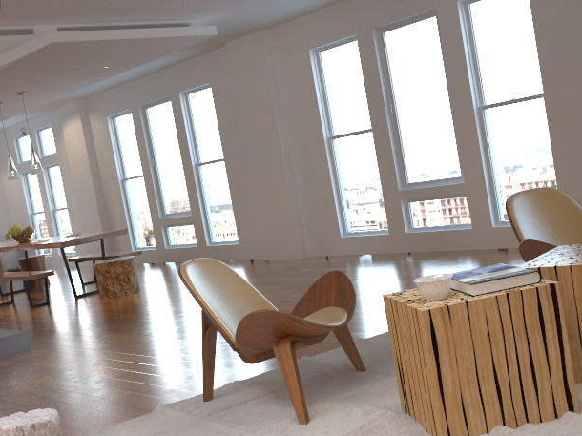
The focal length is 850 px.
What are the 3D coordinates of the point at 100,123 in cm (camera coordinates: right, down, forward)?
(-299, -148, 1323)

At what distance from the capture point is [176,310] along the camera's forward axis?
25.0 feet

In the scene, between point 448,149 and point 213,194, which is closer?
point 448,149

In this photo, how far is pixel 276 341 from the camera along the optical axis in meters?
3.81

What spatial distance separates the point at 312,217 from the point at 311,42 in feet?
6.54

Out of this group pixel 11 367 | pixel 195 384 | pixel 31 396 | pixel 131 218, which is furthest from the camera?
pixel 131 218

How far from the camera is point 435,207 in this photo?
8596 millimetres

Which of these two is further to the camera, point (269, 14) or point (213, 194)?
point (213, 194)

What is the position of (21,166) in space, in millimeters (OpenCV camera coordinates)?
(-5064, -968, 15756)

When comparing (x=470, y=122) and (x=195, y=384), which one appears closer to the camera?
(x=195, y=384)

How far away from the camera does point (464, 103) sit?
8.02 meters

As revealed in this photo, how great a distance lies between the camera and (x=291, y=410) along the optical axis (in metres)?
3.92

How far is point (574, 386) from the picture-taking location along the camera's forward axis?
3.24 meters

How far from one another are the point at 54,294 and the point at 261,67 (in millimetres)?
3950

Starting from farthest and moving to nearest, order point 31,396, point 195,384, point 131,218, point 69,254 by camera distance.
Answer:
point 69,254 > point 131,218 > point 31,396 > point 195,384

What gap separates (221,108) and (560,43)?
4806 millimetres

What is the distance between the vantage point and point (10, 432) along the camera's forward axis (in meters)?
3.19

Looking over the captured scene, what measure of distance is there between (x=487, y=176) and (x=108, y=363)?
160 inches

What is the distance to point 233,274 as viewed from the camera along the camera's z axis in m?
4.41

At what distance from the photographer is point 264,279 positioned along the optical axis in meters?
8.75

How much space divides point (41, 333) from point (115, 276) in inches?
69.6

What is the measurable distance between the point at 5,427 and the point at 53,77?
6781mm

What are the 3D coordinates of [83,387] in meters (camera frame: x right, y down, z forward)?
(-1.27, 1.04, 5.14)
